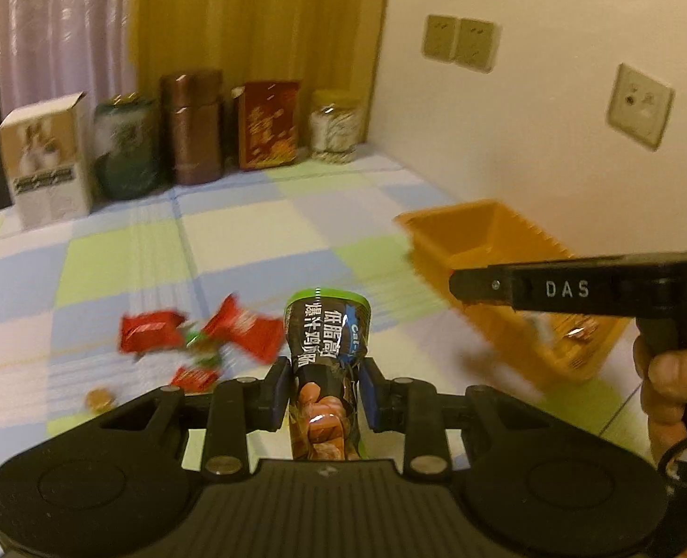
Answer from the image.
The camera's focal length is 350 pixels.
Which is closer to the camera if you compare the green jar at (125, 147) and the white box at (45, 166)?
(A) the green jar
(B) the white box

B

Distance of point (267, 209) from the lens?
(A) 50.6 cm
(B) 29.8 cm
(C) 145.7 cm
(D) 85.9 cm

A

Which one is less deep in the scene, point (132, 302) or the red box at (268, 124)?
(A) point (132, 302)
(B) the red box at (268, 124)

A

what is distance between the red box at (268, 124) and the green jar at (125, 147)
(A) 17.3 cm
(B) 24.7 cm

B

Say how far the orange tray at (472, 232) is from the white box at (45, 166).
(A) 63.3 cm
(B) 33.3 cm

A

